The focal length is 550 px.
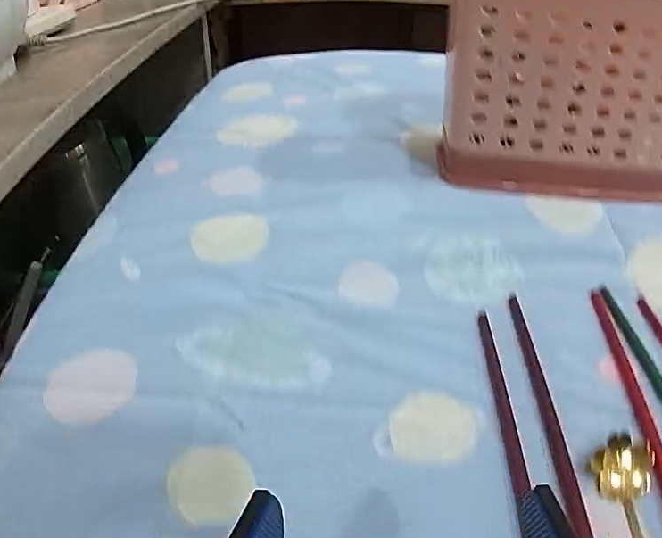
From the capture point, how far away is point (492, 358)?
0.766 ft

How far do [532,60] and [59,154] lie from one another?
0.51 m

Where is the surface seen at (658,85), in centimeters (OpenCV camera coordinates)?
(19.4, -12.1, 28.1)

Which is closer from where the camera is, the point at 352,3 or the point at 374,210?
the point at 374,210

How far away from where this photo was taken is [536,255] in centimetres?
28.8

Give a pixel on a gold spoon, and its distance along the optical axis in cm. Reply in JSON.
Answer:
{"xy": [622, 481], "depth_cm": 17.5}

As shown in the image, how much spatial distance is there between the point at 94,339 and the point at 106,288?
39mm

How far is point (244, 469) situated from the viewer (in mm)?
199

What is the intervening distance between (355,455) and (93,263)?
200 mm

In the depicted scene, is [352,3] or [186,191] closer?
[186,191]

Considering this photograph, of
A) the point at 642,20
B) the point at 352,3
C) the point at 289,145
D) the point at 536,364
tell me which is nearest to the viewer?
the point at 536,364

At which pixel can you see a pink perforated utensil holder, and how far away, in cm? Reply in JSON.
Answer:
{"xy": [577, 97], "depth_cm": 29.6}

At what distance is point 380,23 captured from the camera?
2.718 feet

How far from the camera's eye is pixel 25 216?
0.58m

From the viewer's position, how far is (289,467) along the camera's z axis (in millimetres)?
199

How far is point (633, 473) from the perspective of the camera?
0.18 m

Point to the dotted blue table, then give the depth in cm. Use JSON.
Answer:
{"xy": [310, 329], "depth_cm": 25.4}

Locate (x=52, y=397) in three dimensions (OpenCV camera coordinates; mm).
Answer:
(-134, 55, 232)

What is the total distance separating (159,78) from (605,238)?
0.65 meters

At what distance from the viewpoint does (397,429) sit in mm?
209
